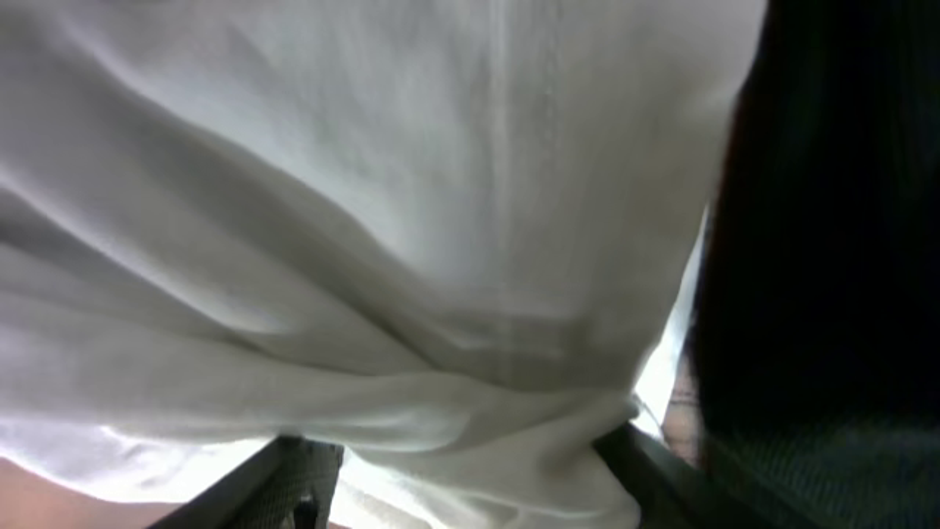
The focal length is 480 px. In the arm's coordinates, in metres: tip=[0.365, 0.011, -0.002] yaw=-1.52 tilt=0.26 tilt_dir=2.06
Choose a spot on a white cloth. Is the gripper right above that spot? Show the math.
White cloth: pixel (354, 199)
Where the gripper would land: (464, 438)
Gap right in the picture ≈ -0.019 m
Gap up in the picture ≈ 0.049 m
Picture right, in the arm's axes = (cos(yaw), sin(yaw)) = (cos(-1.52), sin(-1.52)) = (0.051, -0.999)
Picture up, in the arm's axes = (-sin(yaw), cos(yaw)) = (0.999, 0.051)
Move = gap right × picture right + gap up × picture up = -0.019 × (0.051, -0.999) + 0.049 × (0.999, 0.051) = (0.048, 0.021) m
Target = tip + move = (0.365, 0.011) + (0.048, 0.021) = (0.413, 0.032) m
Distance to move = √(0.048² + 0.021²) = 0.052 m
Lined up (within 0.02 m)? 0.052 ≥ 0.02, so no
